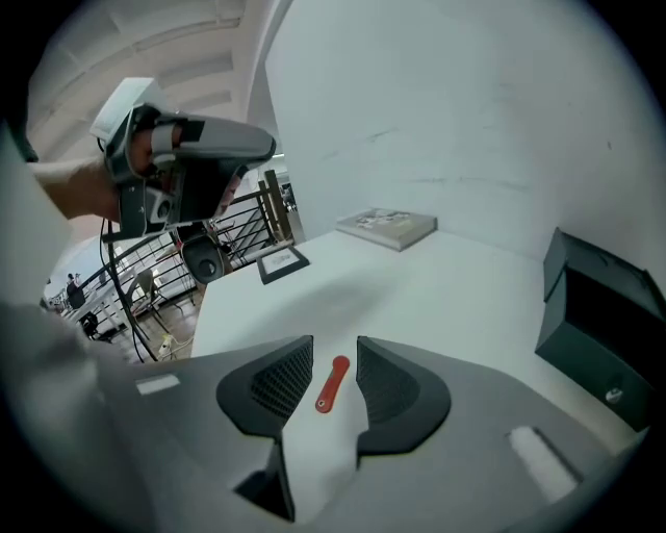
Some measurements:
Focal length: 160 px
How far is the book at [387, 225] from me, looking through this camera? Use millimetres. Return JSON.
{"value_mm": 381}
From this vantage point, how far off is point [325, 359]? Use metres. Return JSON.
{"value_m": 0.159}
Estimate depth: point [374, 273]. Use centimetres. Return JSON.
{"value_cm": 28.2}
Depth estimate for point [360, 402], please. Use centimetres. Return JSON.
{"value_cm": 11.4}
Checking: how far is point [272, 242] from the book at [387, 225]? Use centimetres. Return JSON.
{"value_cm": 271.2}
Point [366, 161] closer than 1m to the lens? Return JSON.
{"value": true}
